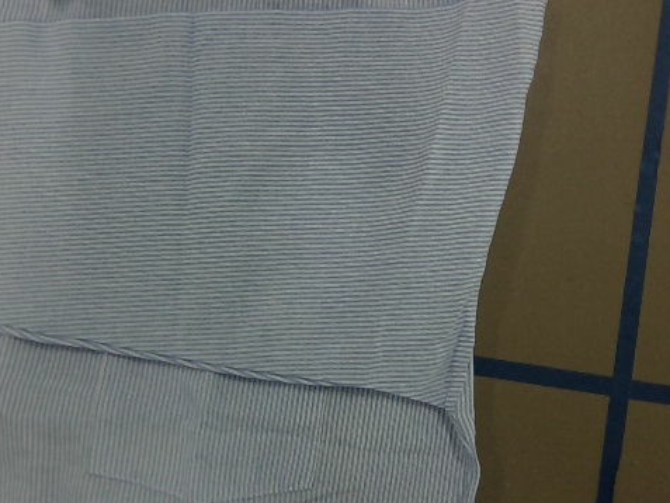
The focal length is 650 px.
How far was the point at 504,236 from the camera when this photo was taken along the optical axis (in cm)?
34.0

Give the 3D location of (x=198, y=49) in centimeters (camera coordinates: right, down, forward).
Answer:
(-7.2, -10.6, 34.2)

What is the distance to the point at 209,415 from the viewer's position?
1.071 feet

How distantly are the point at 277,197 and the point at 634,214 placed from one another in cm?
18.8

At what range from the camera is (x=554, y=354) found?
0.336m

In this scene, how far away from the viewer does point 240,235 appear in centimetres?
33.2

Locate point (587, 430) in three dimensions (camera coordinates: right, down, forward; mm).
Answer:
(130, 92, 334)

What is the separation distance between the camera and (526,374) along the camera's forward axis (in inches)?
13.22

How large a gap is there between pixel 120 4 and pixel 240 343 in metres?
0.190

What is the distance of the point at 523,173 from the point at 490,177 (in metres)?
0.019

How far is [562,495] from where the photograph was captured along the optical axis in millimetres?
332

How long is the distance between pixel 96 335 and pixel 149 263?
44mm

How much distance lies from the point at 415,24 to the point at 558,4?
79 millimetres

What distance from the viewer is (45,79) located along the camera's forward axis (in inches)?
13.34

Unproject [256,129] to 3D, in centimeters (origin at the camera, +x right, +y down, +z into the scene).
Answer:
(-4.1, -6.3, 33.9)

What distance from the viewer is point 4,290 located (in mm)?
328

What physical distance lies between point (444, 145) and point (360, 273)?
0.264 feet

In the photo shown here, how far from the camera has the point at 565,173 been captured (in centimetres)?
34.3
